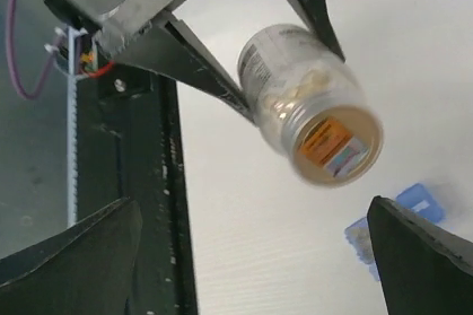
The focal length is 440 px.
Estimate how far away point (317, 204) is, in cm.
45.0
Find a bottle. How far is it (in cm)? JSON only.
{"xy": [313, 114], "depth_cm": 16.8}
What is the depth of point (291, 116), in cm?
17.6
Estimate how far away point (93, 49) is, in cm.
58.8
